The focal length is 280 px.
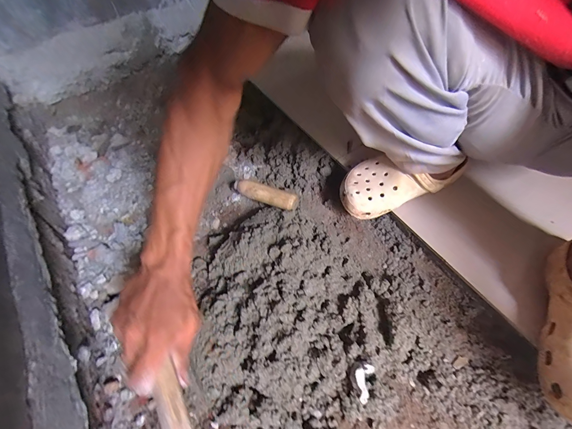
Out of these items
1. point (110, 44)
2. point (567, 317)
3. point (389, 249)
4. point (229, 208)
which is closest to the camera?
point (567, 317)

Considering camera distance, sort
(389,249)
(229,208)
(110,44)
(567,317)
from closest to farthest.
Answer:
1. (567,317)
2. (389,249)
3. (229,208)
4. (110,44)

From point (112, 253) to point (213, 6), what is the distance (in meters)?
0.441

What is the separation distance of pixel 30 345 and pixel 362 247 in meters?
0.466

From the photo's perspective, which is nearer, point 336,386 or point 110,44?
point 336,386

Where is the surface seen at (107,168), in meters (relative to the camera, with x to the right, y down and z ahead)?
(-0.402, -0.104, 0.632)

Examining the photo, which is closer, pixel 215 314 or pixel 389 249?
pixel 215 314

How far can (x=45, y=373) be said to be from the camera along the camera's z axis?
0.290m

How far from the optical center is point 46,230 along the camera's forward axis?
0.466 metres

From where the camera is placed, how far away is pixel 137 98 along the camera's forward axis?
77.7 cm

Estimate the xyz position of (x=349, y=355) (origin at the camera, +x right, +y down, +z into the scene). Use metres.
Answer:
(0.087, 0.193, 0.382)

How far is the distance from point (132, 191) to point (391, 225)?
0.528 meters

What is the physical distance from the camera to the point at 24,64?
571mm

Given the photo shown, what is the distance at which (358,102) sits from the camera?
222mm

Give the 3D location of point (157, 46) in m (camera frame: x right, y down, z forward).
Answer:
(-0.295, -0.388, 0.644)

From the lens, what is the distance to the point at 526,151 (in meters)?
0.401

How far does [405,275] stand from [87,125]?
2.633 feet

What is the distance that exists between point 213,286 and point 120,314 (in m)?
0.172

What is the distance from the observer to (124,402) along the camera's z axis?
0.384m

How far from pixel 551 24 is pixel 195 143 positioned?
310mm

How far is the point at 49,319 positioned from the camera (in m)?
0.334

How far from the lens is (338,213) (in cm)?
54.7
